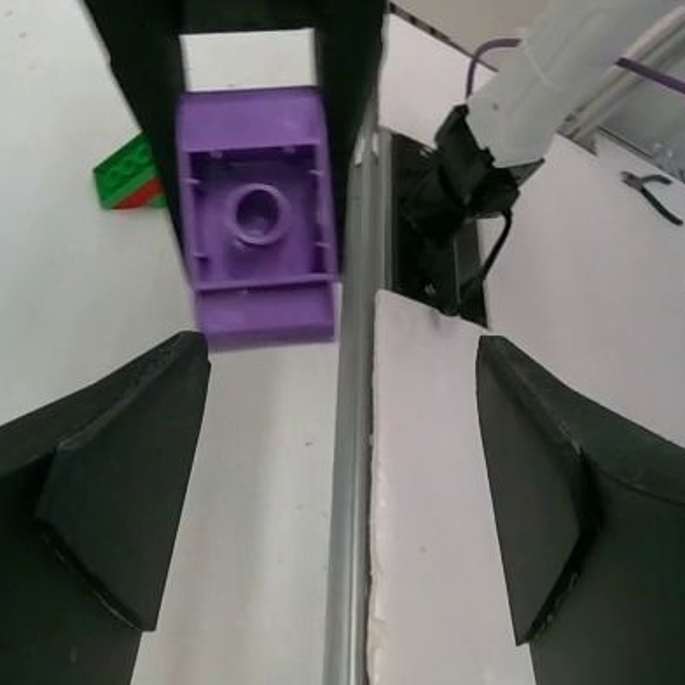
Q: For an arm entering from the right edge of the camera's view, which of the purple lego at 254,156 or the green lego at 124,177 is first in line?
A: the purple lego
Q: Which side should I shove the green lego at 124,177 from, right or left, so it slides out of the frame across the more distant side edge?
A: left
